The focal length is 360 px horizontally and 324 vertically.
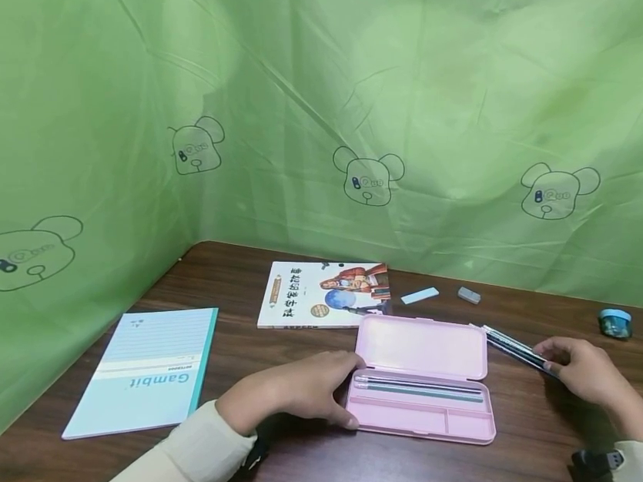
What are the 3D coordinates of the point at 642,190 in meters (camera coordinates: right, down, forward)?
(0.510, -0.091, 0.500)

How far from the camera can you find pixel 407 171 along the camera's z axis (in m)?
0.58

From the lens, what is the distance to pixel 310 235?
0.74m

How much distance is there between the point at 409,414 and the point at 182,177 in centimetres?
57.2

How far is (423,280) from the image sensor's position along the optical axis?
0.71 meters

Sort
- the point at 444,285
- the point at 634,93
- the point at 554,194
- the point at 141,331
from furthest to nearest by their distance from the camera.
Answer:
1. the point at 444,285
2. the point at 141,331
3. the point at 554,194
4. the point at 634,93

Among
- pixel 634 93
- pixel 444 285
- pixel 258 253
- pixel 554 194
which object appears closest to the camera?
pixel 634 93

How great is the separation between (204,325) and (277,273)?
0.16 meters

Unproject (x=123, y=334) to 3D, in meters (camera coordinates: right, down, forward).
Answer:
(-0.305, 0.161, 0.616)

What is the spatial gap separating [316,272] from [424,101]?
1.303 feet

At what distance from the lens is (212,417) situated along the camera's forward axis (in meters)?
0.38

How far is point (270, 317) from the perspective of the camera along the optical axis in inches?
24.70

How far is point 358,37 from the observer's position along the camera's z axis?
48.2 cm

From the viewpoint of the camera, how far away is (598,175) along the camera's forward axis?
50.5 cm

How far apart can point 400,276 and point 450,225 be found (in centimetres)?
15.8

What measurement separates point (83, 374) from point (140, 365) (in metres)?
0.07

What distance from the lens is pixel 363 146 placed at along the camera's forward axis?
0.57 m

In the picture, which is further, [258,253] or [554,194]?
[258,253]

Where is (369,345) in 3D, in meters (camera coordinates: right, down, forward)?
(0.074, 0.178, 0.544)

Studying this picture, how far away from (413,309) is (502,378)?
0.627ft

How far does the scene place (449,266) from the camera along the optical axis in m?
0.70

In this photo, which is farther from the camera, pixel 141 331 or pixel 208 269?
pixel 208 269
